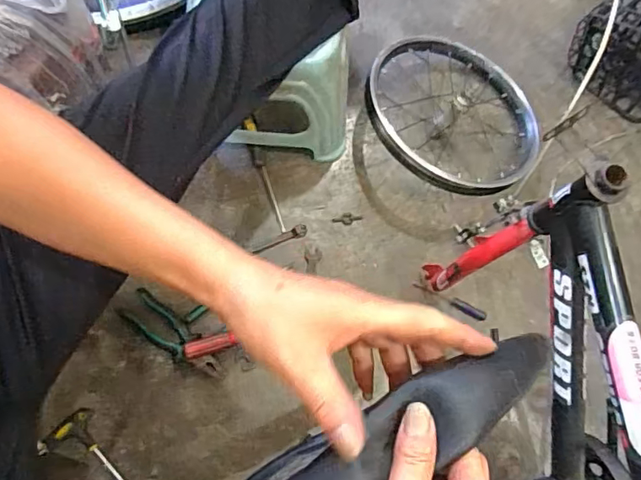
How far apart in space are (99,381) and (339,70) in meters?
0.592

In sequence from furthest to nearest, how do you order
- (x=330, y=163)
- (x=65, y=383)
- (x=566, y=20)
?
(x=566, y=20)
(x=330, y=163)
(x=65, y=383)

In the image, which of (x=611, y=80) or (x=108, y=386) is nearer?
(x=108, y=386)

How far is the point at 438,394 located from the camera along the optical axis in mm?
322

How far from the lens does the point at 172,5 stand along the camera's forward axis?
0.950m

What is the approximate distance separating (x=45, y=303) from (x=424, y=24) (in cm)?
87.5

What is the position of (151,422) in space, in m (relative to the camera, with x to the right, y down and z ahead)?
(-0.259, 0.280, 0.780)

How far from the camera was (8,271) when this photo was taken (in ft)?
1.570

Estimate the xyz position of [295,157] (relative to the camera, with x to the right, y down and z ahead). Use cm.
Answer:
(-4.6, -14.5, 93.7)

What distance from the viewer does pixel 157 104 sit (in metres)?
0.608

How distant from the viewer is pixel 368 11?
106.0cm

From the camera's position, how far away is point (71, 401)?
2.503ft

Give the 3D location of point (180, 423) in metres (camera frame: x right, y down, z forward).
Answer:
(-0.216, 0.283, 0.787)

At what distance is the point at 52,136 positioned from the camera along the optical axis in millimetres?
333

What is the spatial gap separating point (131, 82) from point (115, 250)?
1.064ft

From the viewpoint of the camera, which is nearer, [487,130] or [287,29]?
[287,29]

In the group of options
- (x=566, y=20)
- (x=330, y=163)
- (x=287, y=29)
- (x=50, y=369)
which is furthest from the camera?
(x=566, y=20)

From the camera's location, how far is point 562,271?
59.5 cm

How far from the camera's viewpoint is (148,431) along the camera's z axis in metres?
0.774

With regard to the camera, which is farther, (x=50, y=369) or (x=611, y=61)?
(x=611, y=61)

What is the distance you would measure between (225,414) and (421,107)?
23.13 inches

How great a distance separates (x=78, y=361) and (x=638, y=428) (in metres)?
0.732

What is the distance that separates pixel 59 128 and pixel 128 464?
0.593 meters
